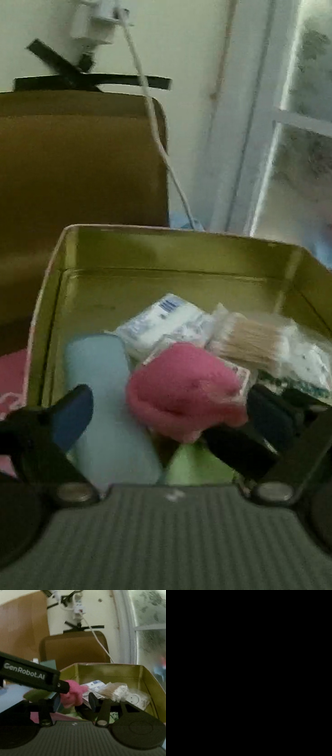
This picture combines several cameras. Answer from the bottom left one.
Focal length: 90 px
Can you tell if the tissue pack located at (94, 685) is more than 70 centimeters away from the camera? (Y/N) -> N
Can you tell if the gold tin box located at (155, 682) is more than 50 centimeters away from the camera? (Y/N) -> N
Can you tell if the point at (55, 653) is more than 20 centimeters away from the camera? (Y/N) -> Y
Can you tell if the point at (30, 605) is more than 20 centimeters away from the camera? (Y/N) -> Y
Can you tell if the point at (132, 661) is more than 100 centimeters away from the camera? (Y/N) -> N
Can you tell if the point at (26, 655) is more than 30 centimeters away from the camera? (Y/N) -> Y
